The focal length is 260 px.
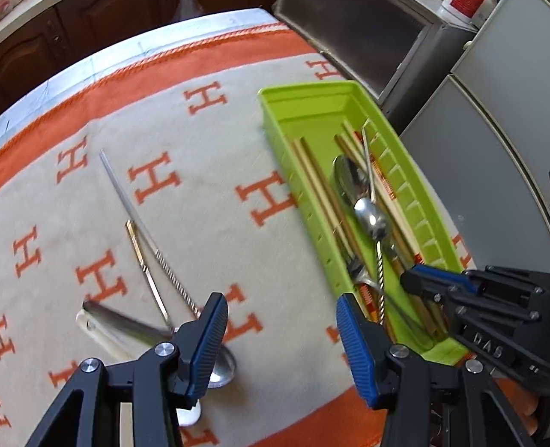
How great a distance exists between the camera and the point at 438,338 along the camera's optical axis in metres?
0.203

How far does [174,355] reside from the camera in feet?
0.238

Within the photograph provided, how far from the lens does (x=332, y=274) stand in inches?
7.94

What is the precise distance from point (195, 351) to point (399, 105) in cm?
73.9

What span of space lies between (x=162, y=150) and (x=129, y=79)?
0.489 feet

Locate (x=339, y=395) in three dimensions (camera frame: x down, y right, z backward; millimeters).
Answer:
(144, 54, -182)

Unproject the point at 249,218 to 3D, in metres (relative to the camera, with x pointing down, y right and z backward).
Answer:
(-0.004, -0.022, -0.229)

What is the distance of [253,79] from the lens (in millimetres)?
293

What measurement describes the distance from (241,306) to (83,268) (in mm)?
151

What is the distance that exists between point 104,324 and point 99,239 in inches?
3.19

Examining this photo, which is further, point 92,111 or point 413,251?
point 92,111

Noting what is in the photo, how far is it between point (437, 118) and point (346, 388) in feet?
1.997

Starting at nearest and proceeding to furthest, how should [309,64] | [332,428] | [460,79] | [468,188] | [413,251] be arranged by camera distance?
[332,428] < [413,251] < [309,64] < [460,79] < [468,188]

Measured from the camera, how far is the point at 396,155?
0.774ft

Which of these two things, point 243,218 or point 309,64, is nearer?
point 243,218

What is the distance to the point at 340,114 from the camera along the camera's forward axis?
0.286 m

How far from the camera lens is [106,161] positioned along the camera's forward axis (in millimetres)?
230

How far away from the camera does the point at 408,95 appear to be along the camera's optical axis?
0.571 m

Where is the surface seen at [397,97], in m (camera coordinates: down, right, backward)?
(-0.333, 0.319, -0.584)

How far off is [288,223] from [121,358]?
0.181 m

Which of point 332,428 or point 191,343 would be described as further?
point 332,428

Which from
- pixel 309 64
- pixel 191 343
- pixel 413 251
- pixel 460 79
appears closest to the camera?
pixel 191 343

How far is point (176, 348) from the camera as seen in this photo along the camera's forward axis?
0.075 meters
